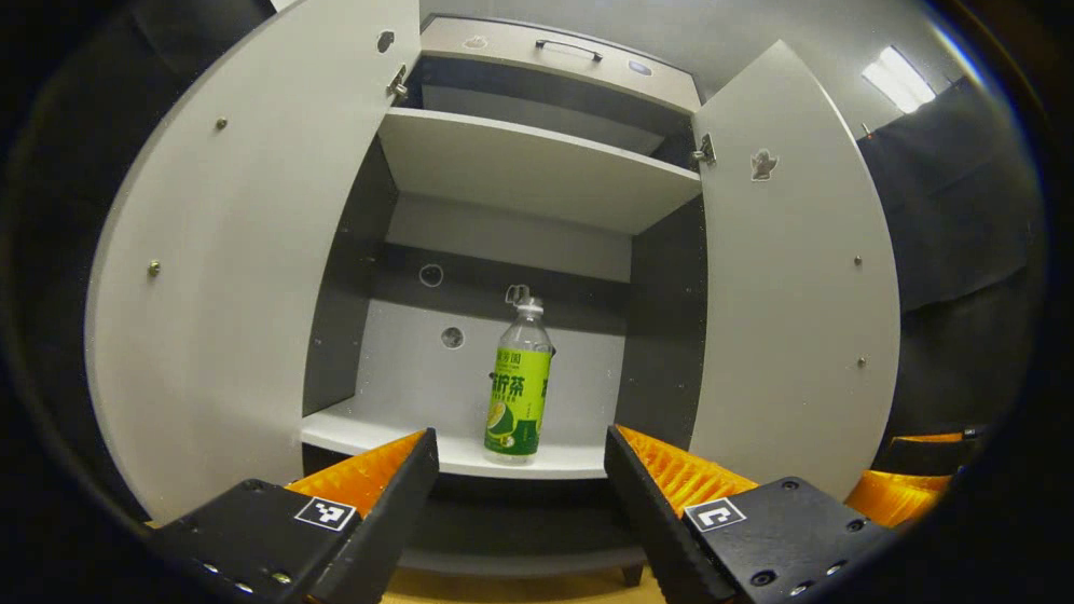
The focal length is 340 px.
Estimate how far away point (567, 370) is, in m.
0.59
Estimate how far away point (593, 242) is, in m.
0.64
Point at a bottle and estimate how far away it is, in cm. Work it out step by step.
Pixel: (519, 382)
Endpoints: (494, 367), (549, 377)
Apparent span = sqrt((549 - 494)^2 + (377 - 367)^2) = 56 px
Real span: about 5.9 cm
Depth = focal length * real span / apparent span = 340 * 5.9 / 56 = 35.8 cm
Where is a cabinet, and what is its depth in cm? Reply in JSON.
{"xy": [537, 169], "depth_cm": 47.7}
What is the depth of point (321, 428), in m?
0.30
